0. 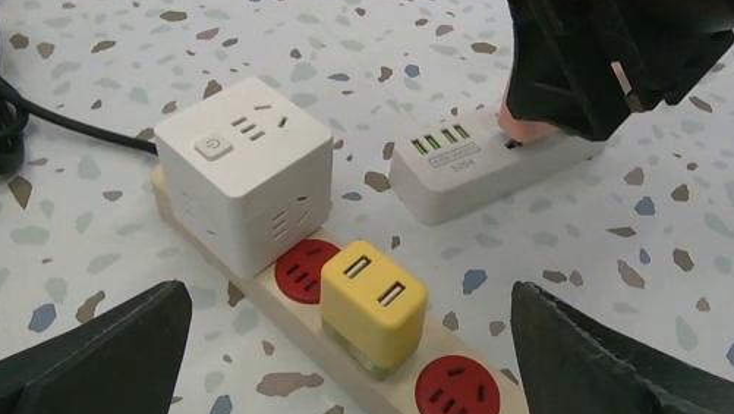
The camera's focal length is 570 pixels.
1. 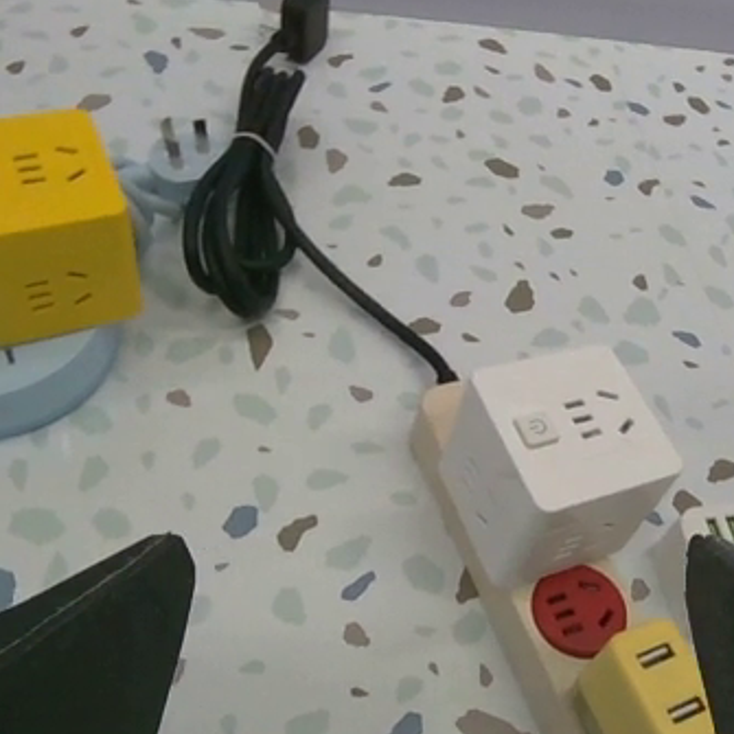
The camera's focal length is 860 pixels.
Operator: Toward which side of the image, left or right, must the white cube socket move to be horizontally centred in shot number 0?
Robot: right
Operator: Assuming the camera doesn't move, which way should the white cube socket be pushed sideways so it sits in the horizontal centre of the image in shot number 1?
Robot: left
